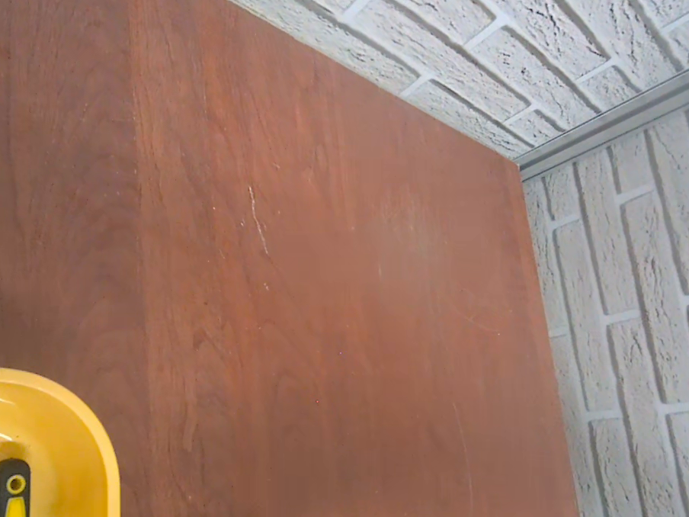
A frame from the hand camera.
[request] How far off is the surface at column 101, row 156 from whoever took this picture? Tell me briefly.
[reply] It's 33.1 centimeters away.
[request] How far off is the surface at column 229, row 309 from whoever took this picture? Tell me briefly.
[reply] It's 36.3 centimeters away.
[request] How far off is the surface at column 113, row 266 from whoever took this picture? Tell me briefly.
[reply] It's 31.3 centimeters away.
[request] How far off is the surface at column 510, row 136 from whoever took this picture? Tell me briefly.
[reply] It's 77.6 centimeters away.
